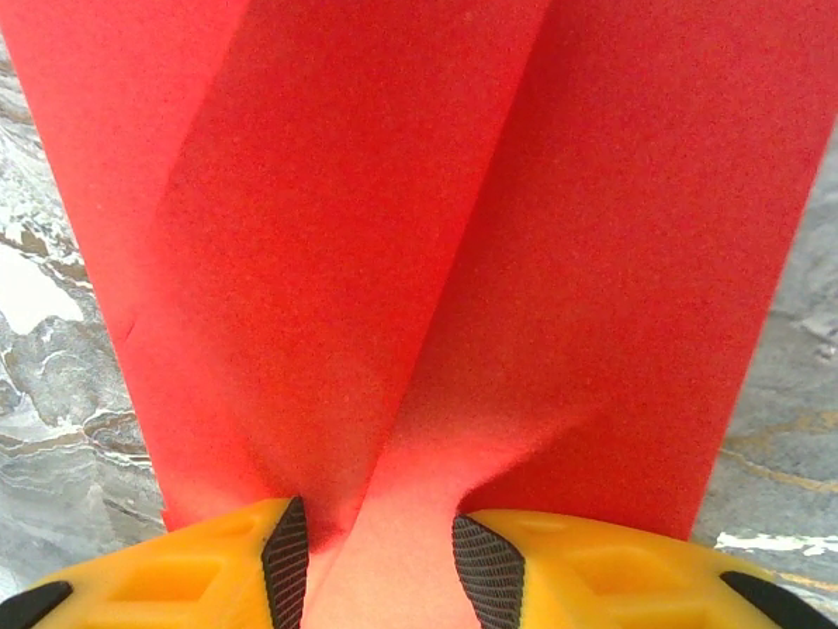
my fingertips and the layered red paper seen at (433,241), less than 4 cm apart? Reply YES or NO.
NO.
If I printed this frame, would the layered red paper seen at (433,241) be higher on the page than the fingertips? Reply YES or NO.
YES.
